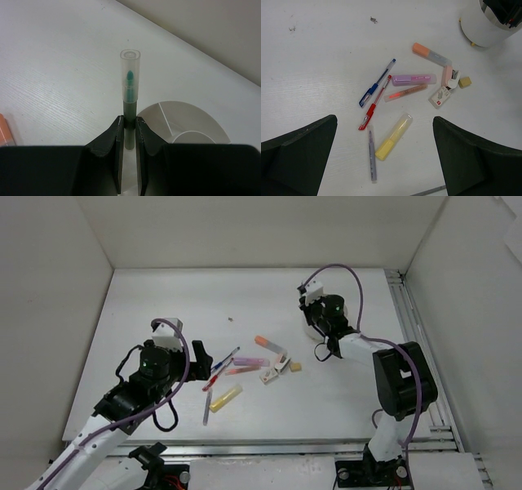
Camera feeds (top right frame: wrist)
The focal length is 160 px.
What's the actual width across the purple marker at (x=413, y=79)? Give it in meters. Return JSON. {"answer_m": 0.025}
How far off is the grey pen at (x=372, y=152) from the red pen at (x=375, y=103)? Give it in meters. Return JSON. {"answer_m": 0.108}
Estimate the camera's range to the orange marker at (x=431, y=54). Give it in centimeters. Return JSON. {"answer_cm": 42.1}
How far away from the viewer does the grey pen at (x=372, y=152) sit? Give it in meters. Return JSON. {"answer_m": 0.334}
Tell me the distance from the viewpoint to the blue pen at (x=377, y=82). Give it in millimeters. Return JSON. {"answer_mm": 377}
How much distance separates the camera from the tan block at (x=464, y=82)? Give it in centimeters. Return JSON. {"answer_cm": 42.7}
